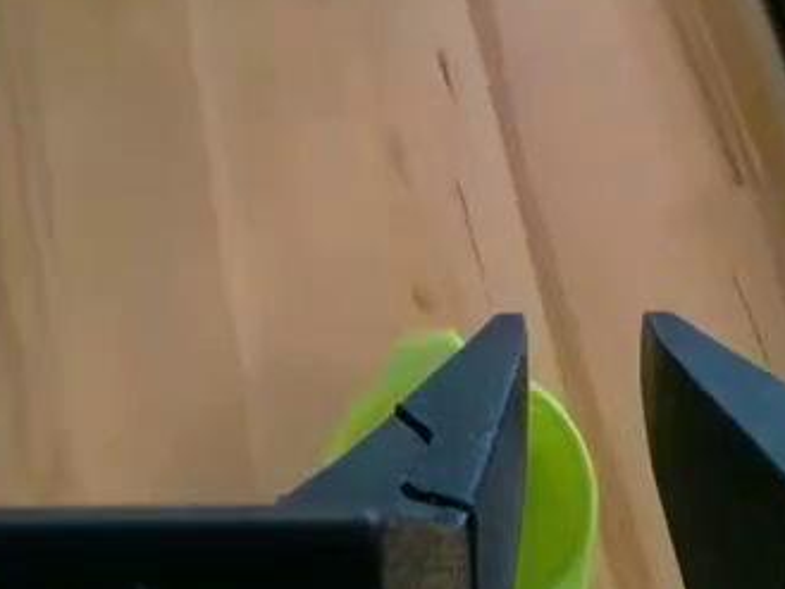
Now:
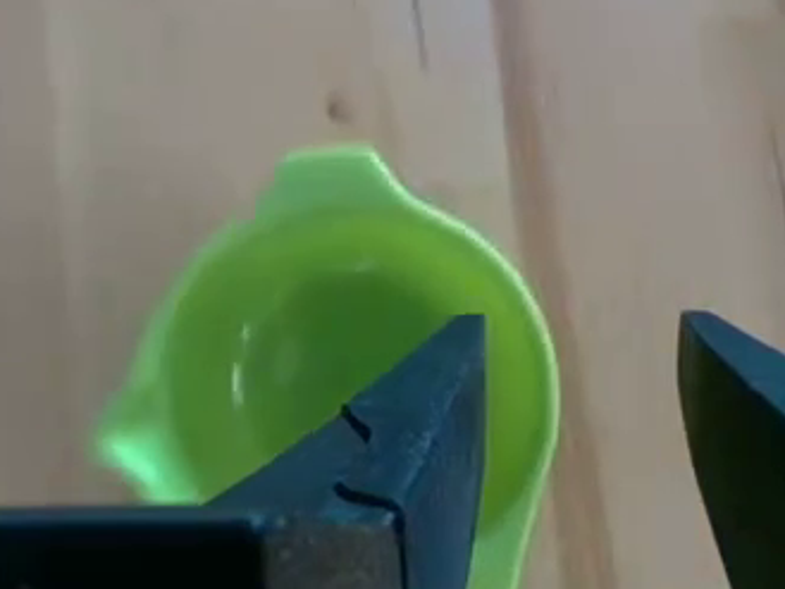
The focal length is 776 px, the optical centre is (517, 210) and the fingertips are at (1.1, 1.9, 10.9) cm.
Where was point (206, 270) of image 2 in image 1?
[358, 424]
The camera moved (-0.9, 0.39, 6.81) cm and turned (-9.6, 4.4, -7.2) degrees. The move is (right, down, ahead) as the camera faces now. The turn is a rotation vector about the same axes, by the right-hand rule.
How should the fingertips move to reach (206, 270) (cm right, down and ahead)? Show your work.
Same point in image 1: (358, 424)
Lens distortion: small
Corrected for the turn = (358, 424) rotated by (9.6, -4.4, 7.2) degrees = (283, 267)
Parallax in x = 283 - 206 = 77 px
Pixels from centre = 283 - 517 = -234 px
Depth = (focal length * move right - pixels from centre * move ahead) / parallax = (776 * (-0.9) - (-234) * 6.81) / 77 = (-698.4 - (-1593.54)) / 77 = 895.14 / 77 = 11.6 cm
Right of the camera = (x - centre x) * depth / focal length = (206 - 517) * 11.6 / 776 = -4.6 cm
Down from the camera = (y - centre y) * depth / focal length = (270 - 210) * 11.6 / 776 = 0.9 cm
From the fingertips = (right, down, depth) - fingertips = (-4.6, 0.9, 11.6) - (1.1, 1.9, 10.9) = (-5.7, -1.0, 0.7) cm
Would the fingertips close on that exact spot? no
